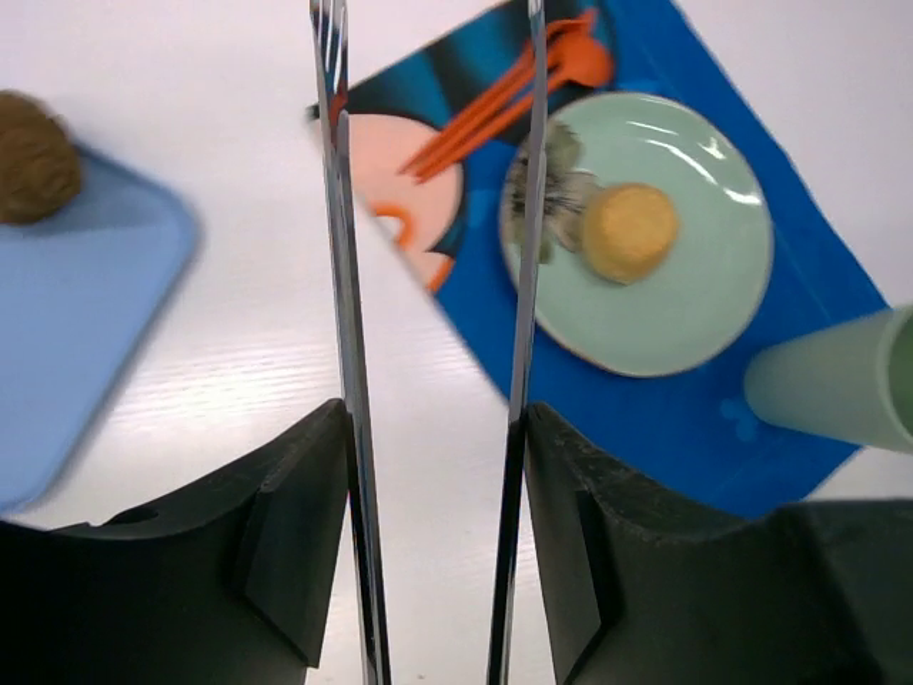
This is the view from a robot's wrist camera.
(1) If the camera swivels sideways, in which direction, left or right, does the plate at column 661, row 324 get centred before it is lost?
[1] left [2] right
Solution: [2]
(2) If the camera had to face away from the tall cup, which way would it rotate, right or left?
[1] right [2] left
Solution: [2]
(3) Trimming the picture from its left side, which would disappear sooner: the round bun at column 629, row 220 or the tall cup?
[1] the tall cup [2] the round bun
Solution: [2]
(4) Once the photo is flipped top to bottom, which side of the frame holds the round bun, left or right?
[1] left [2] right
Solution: [2]
